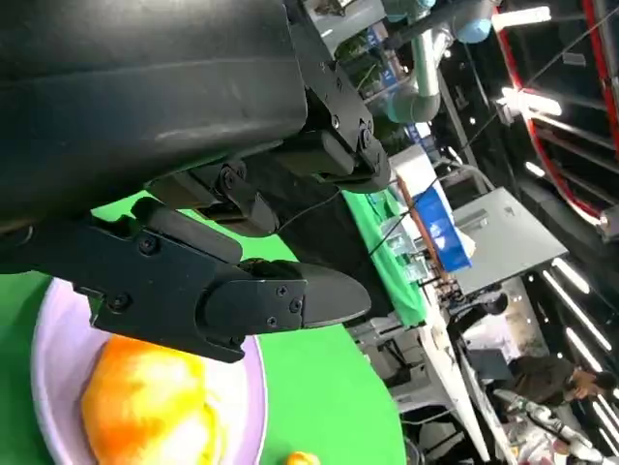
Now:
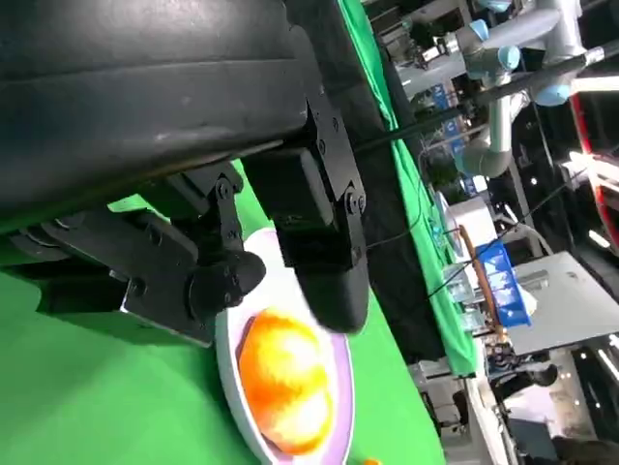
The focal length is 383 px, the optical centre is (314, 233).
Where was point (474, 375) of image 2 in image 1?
[424, 323]
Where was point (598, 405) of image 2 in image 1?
[546, 320]
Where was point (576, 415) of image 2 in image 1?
[529, 331]
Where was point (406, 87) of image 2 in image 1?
[328, 36]
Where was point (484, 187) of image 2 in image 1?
[427, 132]
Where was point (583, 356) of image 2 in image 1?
[531, 278]
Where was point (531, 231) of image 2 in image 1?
[474, 170]
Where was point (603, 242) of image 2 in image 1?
[539, 172]
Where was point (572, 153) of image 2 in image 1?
[504, 89]
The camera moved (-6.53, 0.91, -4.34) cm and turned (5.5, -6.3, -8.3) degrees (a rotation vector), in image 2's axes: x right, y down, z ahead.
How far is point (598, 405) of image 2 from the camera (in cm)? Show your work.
Same point in image 1: (546, 320)
Lens distortion: small
Without the rotation = (546, 320) rotated by (-5.5, 6.3, 8.3) degrees = (597, 408)
Parallax in y = 408 - 405 = 3 px, too small to triangulate
Depth by eye ~ 451.1 cm
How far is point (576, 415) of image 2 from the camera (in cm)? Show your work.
Same point in image 1: (529, 331)
Lens distortion: small
Without the rotation = (529, 331) rotated by (-5.5, 6.3, 8.3) degrees = (576, 417)
Parallax in y = 417 - 415 = 2 px, too small to triangulate
Depth by eye ~ 449.1 cm
